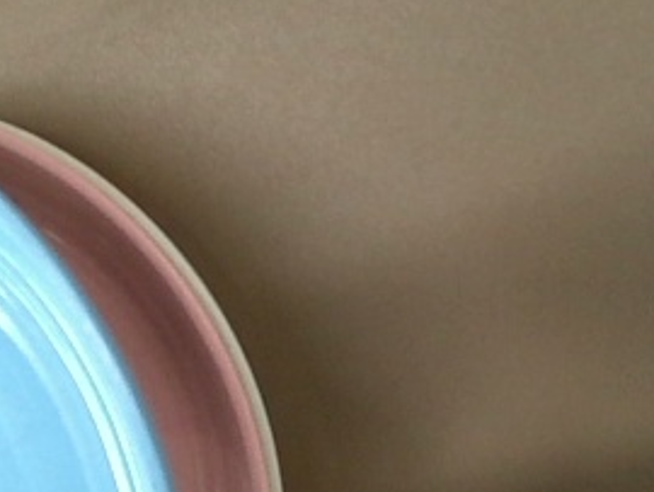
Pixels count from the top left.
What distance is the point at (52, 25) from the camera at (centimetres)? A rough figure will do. 24 centimetres.
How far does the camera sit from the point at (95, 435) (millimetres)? 153 millimetres.
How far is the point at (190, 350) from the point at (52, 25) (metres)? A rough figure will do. 0.10 metres.
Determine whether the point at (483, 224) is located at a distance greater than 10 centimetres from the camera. Yep.
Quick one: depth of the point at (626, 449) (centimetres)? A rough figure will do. 22 centimetres.
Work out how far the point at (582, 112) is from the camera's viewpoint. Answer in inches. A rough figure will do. 9 inches.
